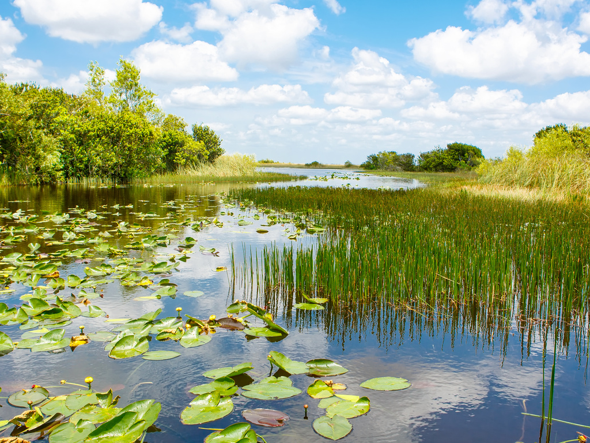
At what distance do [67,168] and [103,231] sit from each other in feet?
47.2

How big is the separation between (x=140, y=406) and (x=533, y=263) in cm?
367

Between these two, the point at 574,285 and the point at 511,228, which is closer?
the point at 574,285

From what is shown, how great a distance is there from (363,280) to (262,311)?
999 millimetres

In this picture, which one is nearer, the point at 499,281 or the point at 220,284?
the point at 499,281

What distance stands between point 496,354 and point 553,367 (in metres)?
1.27

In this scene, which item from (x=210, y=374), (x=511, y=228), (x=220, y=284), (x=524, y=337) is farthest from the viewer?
(x=511, y=228)

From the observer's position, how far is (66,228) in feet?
23.6

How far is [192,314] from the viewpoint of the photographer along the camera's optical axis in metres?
3.53

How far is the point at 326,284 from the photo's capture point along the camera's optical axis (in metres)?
3.84

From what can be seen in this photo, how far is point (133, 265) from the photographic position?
498 centimetres

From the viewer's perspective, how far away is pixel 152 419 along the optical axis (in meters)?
1.96

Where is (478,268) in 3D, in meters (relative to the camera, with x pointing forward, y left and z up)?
(3.95, -1.74, -0.45)

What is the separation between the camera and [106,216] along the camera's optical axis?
9.09 metres

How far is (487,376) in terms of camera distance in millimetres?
2501

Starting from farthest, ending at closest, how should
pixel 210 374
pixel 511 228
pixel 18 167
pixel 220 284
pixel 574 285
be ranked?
pixel 18 167 → pixel 511 228 → pixel 220 284 → pixel 574 285 → pixel 210 374

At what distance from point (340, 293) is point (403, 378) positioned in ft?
4.27

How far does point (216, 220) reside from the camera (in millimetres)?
8705

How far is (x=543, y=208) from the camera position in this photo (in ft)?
26.8

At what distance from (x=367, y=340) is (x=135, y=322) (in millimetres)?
1694

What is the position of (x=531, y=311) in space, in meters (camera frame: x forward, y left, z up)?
(3.37, -1.92, -0.73)

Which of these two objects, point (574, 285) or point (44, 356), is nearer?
point (44, 356)

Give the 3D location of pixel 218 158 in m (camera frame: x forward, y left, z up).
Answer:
(30.35, 5.42, 4.47)
